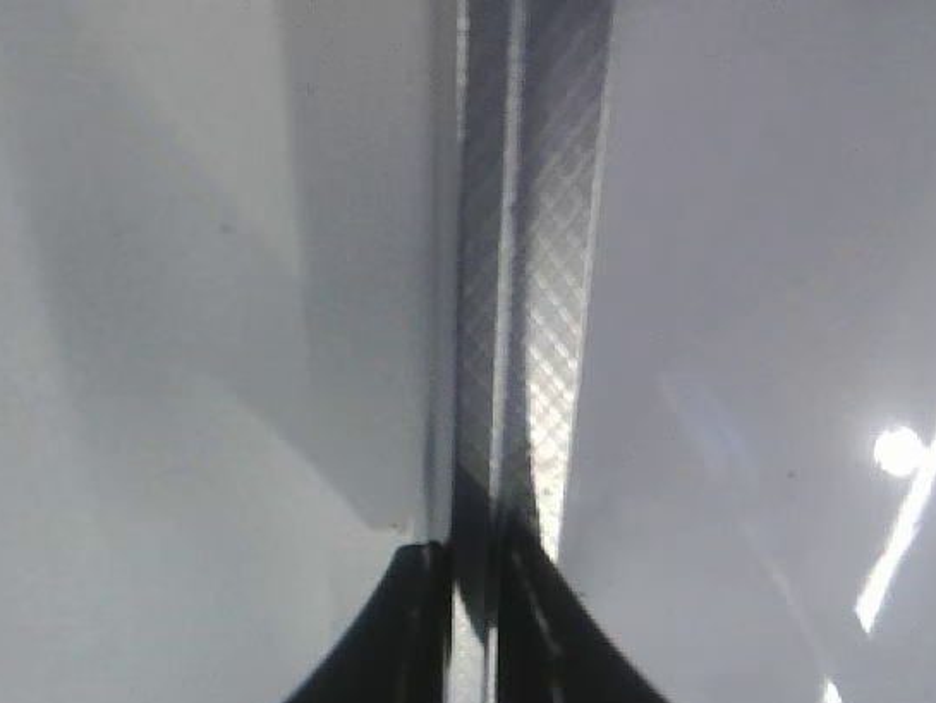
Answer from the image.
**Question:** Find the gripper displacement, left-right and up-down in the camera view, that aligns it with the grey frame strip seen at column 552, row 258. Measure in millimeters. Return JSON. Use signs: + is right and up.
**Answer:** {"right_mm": 9, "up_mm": 50}

